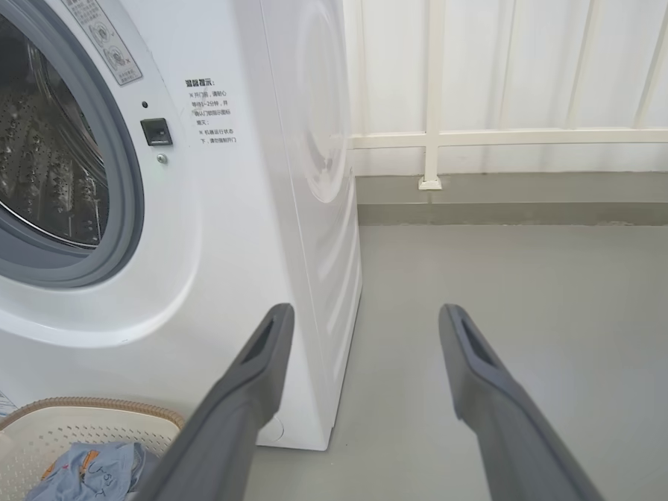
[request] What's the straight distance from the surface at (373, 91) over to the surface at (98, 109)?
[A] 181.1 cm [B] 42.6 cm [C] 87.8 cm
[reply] [C] 87.8 cm
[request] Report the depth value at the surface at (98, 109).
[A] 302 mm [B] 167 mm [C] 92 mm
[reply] [A] 302 mm
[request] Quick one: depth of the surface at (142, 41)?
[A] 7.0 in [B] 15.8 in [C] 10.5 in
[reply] [C] 10.5 in
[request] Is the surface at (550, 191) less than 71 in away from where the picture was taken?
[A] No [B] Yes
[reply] [B] Yes
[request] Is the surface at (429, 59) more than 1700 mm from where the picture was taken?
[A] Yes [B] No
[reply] [B] No
